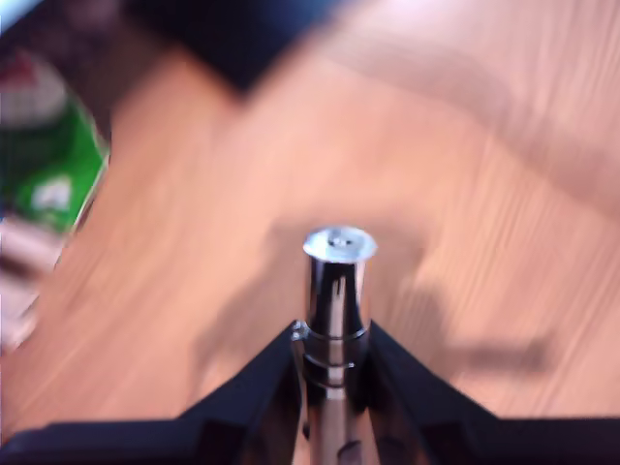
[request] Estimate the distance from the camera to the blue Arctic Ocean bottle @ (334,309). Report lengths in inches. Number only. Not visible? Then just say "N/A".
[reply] N/A
